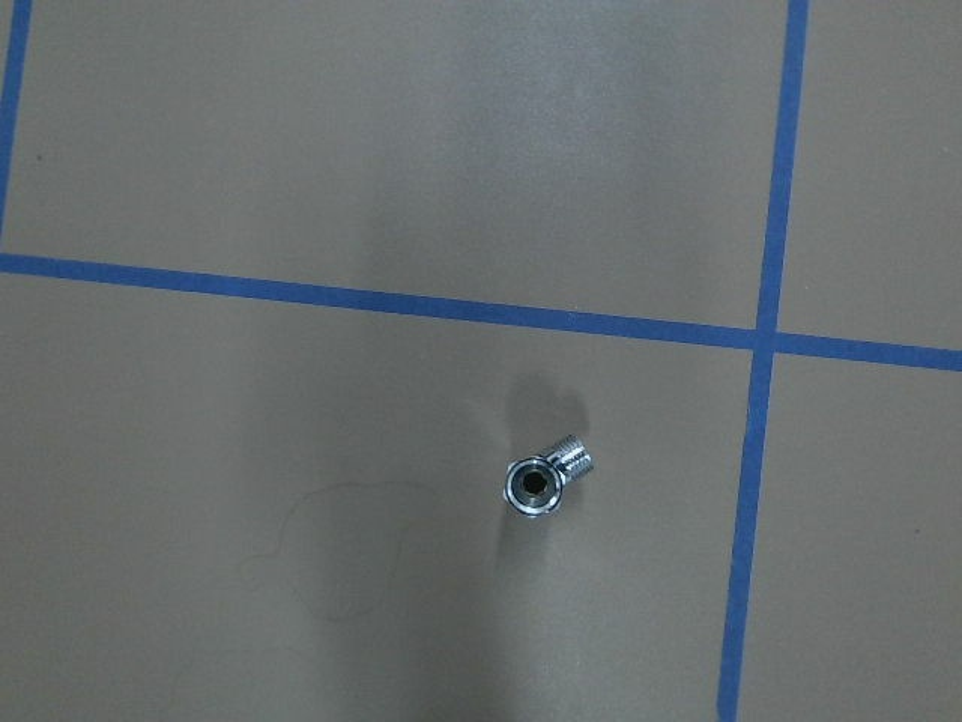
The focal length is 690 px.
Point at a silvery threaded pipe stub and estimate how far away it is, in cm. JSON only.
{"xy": [535, 482], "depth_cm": 30.2}
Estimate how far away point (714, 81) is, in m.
0.344
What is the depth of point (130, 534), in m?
0.356
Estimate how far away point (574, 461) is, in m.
0.310
